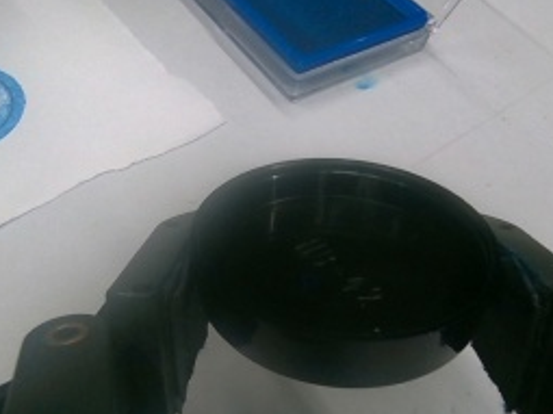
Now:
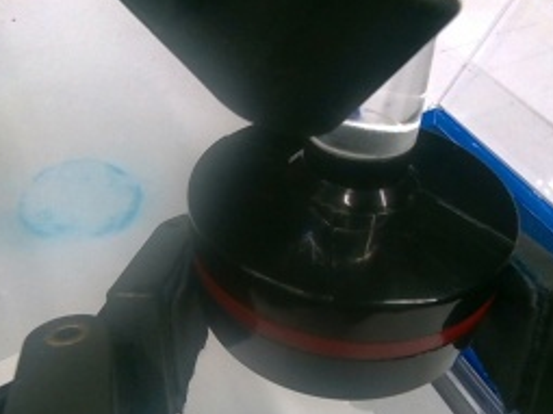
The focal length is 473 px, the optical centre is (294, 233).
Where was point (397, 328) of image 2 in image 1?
on the gripper
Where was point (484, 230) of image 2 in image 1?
moved
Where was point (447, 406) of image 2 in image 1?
[250, 79]
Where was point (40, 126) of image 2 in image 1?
out of view
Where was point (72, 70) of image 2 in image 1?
out of view
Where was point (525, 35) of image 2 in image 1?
out of view
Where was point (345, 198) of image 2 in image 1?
out of view
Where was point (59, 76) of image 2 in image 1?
out of view
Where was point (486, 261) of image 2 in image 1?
moved
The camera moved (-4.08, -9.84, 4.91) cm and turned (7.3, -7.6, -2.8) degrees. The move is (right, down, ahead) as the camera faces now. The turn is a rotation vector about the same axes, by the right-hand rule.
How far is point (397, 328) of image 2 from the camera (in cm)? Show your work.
In image 1: it moves with the camera, so can't triangulate
Depth ≈ 6.7 cm
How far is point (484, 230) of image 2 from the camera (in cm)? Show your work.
In image 1: it moved, so can't triangulate
Depth ≈ 7.5 cm
